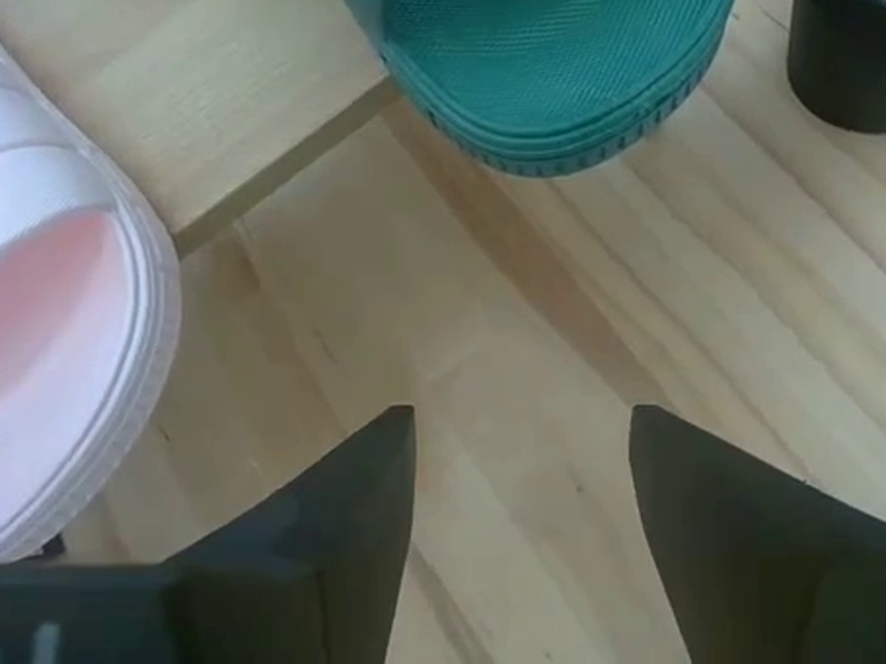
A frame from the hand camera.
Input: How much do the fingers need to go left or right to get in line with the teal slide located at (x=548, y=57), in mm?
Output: 9 mm to the right
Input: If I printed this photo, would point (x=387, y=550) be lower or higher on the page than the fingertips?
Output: lower
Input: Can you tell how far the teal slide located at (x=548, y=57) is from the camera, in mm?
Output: 157 mm
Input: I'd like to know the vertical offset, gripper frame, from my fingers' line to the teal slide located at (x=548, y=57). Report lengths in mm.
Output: 62 mm up
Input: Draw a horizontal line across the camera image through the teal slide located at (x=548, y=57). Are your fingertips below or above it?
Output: below
